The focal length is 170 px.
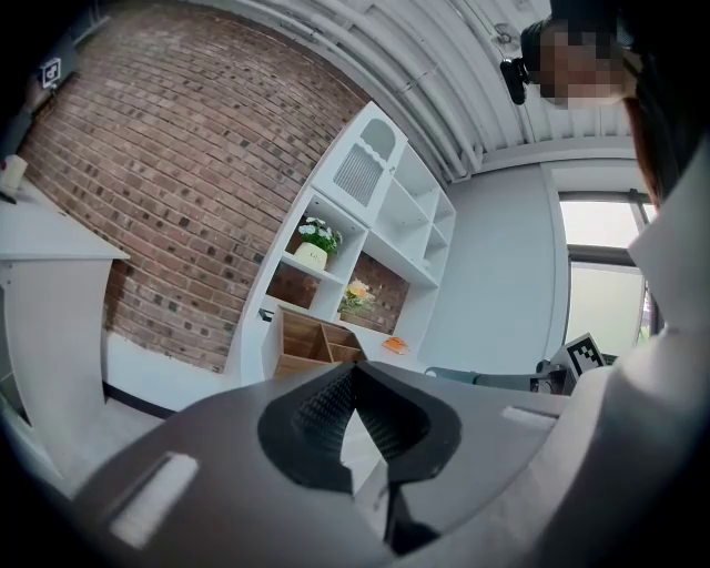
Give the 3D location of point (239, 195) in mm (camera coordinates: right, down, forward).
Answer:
(-541, -398, 645)

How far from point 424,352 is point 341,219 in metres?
1.194

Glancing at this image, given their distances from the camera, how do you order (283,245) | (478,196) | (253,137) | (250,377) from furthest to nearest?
(478,196) → (253,137) → (283,245) → (250,377)

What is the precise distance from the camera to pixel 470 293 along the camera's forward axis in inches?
46.60

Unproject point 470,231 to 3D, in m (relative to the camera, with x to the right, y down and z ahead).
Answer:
(1.102, -0.468, 1.372)

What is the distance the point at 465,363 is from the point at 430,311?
1.591 feet

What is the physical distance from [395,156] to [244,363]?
3.346 ft

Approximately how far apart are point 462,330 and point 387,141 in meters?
1.341

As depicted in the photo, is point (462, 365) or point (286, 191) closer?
point (286, 191)

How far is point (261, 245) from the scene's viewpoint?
73.8cm

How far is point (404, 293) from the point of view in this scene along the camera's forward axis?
1.394 m

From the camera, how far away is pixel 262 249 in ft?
2.442

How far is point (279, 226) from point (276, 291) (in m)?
0.325

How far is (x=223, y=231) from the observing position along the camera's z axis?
0.629 m

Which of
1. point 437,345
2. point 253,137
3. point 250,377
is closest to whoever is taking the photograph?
point 250,377

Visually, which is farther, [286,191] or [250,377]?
[286,191]

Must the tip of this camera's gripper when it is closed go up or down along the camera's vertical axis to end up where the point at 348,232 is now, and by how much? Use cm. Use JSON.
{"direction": "up", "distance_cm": 27.5}

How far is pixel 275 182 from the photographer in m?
0.734

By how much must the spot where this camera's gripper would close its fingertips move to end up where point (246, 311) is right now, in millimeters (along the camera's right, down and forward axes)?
(-348, 44, 362)

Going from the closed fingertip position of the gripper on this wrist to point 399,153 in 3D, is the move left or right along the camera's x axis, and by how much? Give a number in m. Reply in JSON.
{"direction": "right", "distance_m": 0.235}

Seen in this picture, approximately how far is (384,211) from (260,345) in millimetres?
1012

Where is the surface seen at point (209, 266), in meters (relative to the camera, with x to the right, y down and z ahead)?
(-0.648, -0.061, 0.608)

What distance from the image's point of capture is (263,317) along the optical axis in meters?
0.550

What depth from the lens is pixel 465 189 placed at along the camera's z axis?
1571 millimetres

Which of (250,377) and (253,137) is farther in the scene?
(253,137)

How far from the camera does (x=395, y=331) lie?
3.996 ft

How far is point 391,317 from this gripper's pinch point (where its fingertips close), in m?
1.273
